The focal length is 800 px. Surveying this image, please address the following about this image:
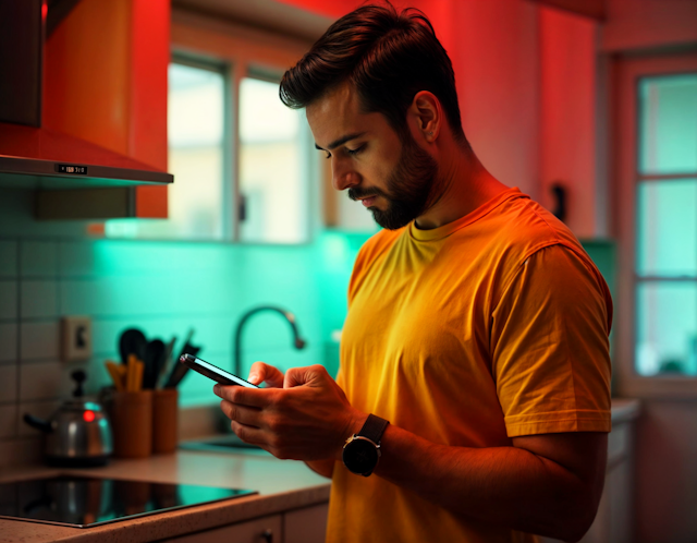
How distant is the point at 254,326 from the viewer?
2715 mm

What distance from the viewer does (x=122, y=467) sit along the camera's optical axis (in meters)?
1.91

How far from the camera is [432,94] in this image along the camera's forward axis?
122 cm

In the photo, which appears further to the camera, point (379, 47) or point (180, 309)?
point (180, 309)

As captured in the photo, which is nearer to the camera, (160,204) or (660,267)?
(160,204)

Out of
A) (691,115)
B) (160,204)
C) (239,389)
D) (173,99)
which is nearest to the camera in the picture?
(239,389)

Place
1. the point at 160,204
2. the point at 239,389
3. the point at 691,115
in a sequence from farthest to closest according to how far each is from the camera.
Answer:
the point at 691,115 → the point at 160,204 → the point at 239,389

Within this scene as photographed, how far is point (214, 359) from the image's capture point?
2.53 m

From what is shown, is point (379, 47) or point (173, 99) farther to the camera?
point (173, 99)

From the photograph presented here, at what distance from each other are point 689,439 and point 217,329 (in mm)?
1801

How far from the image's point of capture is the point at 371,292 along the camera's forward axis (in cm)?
134

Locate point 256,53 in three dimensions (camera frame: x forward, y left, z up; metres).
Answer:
(2.57, 0.30, 0.70)

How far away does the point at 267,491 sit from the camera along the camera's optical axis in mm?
1661

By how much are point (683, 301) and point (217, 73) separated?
6.46 feet

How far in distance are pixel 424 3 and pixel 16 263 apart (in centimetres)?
143

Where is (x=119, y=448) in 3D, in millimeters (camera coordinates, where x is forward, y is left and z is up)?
(2021, 582, -449)

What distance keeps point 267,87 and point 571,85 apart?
3.69 feet

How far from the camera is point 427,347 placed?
45.3 inches

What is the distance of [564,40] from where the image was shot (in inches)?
116

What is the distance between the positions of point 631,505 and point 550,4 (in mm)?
2078

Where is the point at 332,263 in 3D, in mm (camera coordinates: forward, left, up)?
(2957, 59, 30)

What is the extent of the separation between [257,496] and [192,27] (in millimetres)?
1434

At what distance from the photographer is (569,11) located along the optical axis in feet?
5.63
